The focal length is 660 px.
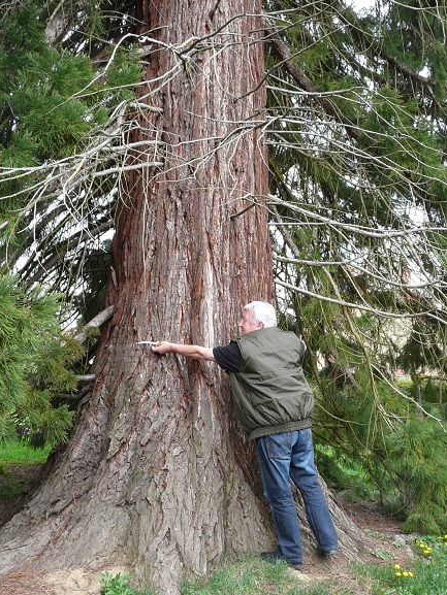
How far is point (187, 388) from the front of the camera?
3925mm

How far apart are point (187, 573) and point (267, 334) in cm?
139

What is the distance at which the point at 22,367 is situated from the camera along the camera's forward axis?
262 centimetres

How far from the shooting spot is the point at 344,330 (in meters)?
5.26

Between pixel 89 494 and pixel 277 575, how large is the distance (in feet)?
3.82

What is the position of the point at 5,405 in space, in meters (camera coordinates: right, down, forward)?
(-0.87, 0.43, 2.61)

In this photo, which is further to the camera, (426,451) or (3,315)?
(426,451)

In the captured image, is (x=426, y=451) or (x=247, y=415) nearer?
(x=247, y=415)

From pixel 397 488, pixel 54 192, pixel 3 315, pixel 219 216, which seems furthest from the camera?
pixel 397 488

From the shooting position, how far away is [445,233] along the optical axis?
17.5ft

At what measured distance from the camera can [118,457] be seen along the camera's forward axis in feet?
12.6

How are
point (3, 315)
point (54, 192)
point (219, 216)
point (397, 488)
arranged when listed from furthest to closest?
point (397, 488)
point (219, 216)
point (54, 192)
point (3, 315)

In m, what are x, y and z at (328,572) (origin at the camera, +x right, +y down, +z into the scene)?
(0.61, 1.59, 3.78)

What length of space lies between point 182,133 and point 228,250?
837 mm

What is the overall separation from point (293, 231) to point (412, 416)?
1771mm

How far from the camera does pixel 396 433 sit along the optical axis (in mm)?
4745

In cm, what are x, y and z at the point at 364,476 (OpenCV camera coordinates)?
(124, 157, 576)

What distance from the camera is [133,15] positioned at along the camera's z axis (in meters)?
5.11

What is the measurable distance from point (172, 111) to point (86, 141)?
3.04 feet

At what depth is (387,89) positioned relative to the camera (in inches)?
194

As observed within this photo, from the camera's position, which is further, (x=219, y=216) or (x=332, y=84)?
(x=332, y=84)

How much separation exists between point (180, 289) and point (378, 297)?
2230 millimetres

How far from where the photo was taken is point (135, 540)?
3.56 metres
